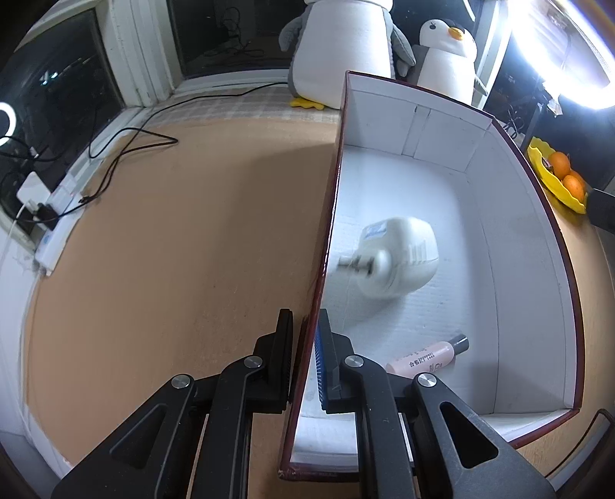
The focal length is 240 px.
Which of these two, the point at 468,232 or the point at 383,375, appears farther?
the point at 468,232

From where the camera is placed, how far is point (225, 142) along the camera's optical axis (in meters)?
0.28

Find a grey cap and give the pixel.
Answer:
(460, 344)

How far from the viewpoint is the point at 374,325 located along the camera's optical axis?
0.569 feet

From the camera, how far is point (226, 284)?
7.50 inches

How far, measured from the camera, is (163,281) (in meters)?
0.19

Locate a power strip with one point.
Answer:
(50, 226)

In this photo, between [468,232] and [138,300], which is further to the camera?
[468,232]

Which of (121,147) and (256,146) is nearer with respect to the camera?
(256,146)

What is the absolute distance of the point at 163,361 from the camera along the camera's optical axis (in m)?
0.16

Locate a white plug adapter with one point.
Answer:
(396,261)

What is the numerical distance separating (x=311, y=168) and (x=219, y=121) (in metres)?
0.20

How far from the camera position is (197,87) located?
39.9 centimetres

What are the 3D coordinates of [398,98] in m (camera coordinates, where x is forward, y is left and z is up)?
(0.204, -0.105, 0.173)

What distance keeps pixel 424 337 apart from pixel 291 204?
0.17 meters

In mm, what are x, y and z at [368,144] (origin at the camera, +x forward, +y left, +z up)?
(270, -83, 142)

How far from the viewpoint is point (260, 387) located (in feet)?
0.23

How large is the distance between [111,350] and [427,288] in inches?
11.74

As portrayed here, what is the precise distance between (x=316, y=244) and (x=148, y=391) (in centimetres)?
19.7

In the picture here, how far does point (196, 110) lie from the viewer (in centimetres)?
34.9
